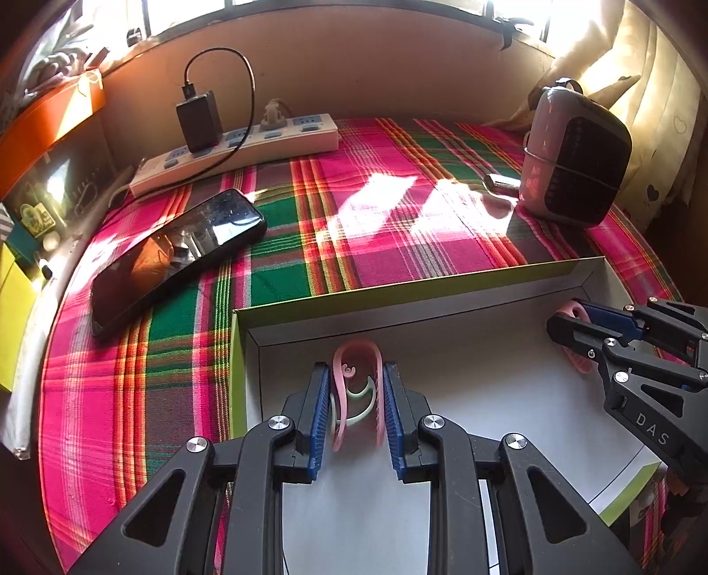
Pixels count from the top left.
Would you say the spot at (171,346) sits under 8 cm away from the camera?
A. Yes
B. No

B

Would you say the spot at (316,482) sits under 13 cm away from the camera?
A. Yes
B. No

A

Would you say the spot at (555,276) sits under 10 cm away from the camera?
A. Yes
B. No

B

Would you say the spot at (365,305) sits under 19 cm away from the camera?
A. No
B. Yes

B

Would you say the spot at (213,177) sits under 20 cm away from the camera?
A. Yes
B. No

B

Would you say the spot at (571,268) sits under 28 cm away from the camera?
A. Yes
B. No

A

